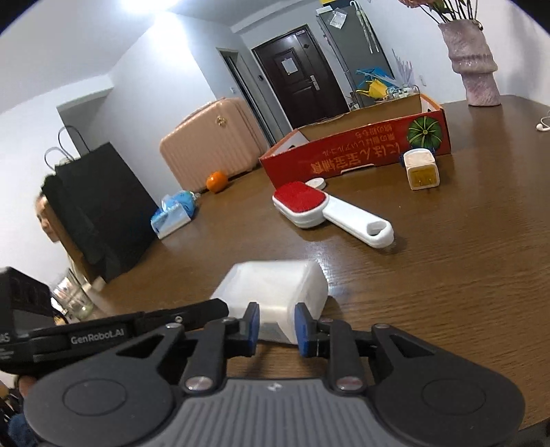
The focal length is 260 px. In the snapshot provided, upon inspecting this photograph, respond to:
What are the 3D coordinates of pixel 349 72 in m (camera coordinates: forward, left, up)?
(2.444, -0.883, 2.073)

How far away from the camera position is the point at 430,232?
8.30 inches

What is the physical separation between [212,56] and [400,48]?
240.6cm

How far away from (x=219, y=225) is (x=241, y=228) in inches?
3.34

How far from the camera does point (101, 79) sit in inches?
96.15

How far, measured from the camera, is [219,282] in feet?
1.032

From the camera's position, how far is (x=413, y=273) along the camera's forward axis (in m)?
0.186

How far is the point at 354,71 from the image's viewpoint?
2.418 m

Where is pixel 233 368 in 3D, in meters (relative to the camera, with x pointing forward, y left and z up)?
(0.192, 0.035, -0.101)

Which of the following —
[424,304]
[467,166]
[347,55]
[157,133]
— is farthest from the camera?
[157,133]

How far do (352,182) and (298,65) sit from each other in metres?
4.825

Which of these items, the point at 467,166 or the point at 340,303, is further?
the point at 467,166

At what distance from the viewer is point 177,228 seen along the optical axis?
2.040 feet

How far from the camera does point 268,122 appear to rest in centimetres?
394.6

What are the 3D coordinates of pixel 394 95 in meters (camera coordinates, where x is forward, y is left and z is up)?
(1.733, -1.008, 1.282)

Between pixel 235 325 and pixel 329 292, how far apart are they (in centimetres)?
12.6

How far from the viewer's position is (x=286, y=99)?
4.364 m

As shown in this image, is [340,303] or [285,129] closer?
[340,303]

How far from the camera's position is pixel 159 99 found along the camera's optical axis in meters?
2.669

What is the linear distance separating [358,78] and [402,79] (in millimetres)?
706

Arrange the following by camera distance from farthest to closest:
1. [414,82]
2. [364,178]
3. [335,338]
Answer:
[414,82], [364,178], [335,338]

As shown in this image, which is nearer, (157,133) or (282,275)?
(282,275)
